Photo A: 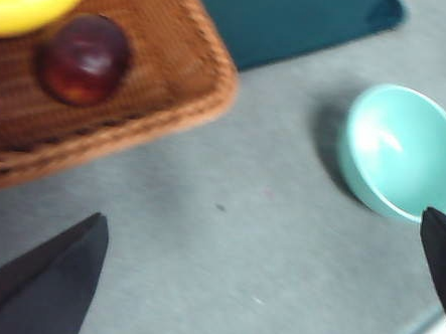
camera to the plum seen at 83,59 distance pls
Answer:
11.6 inches
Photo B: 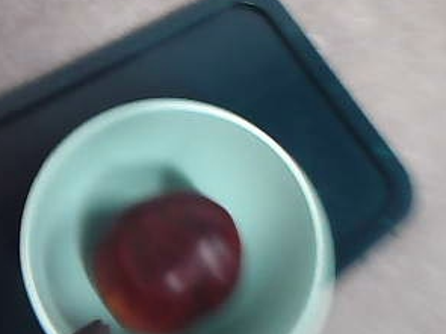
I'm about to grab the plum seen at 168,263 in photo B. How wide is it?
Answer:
2.5 inches
